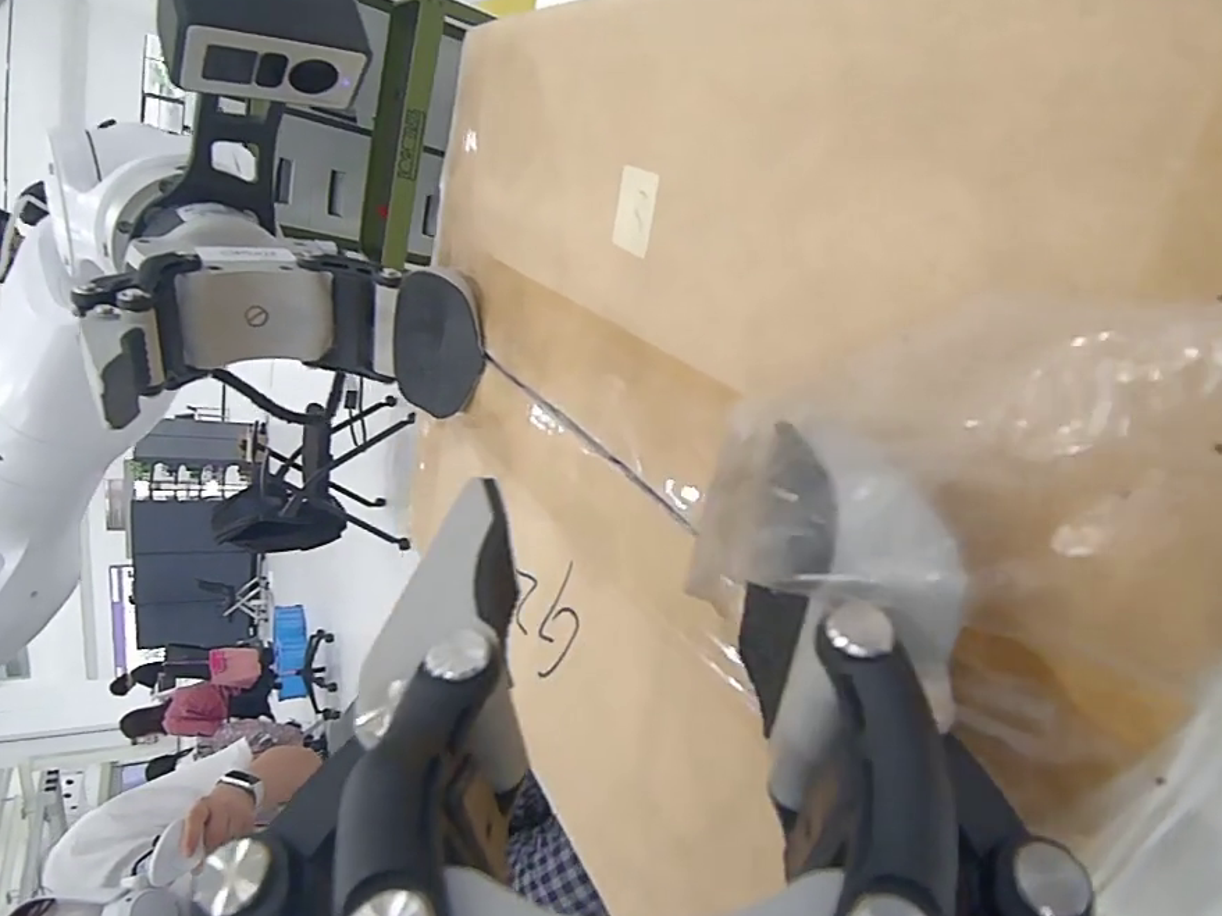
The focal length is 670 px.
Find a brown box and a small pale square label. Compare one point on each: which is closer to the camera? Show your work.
Brown box: pixel (720, 184), depth: about 15.5 cm
Small pale square label: pixel (633, 224), depth: about 18.3 cm
Depths: 15.5 < 18.3
Answer: brown box
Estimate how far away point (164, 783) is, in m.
0.846
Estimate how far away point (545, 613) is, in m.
0.233
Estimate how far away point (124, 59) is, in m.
4.694
